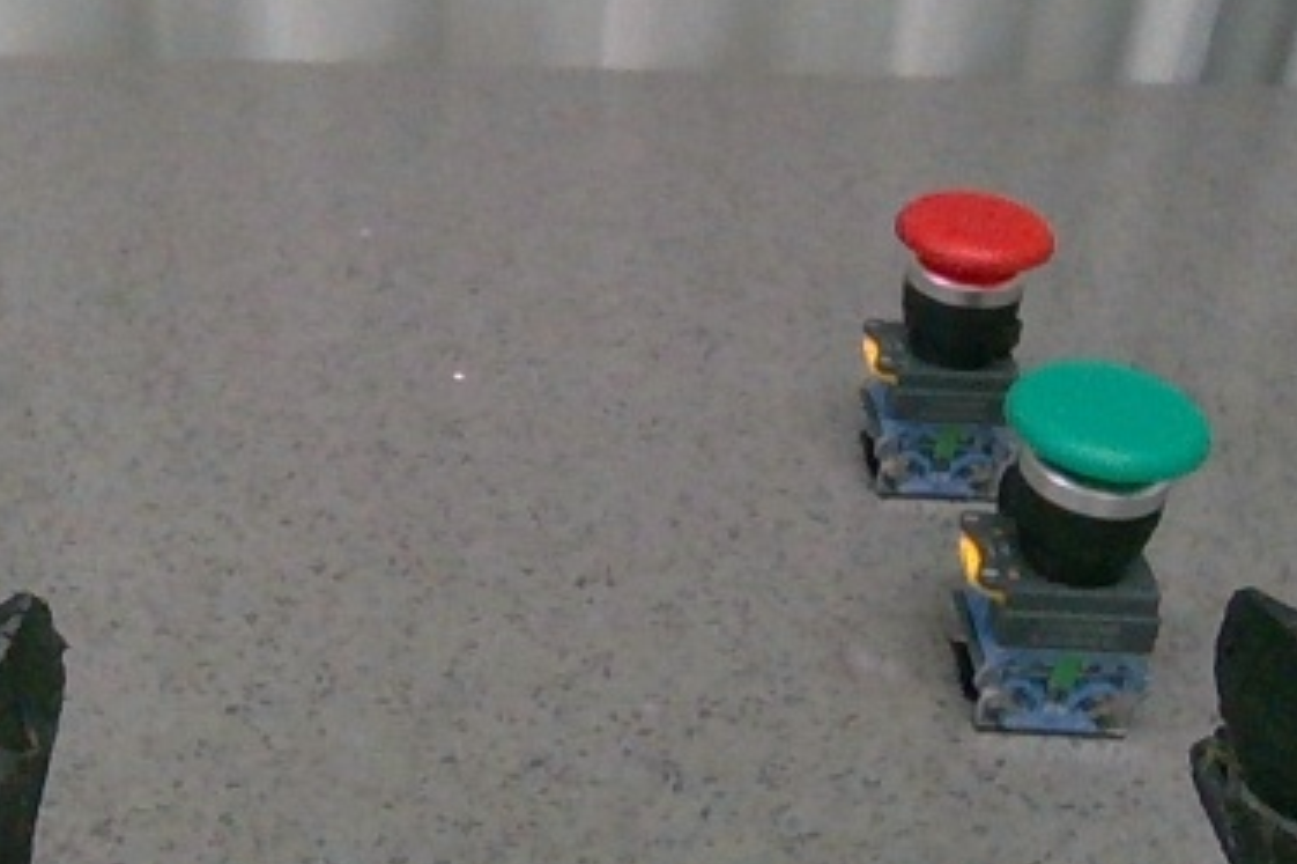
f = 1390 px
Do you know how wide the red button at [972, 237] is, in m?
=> 0.036
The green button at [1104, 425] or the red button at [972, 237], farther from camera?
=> red button
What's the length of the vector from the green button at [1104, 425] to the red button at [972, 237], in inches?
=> 3.2
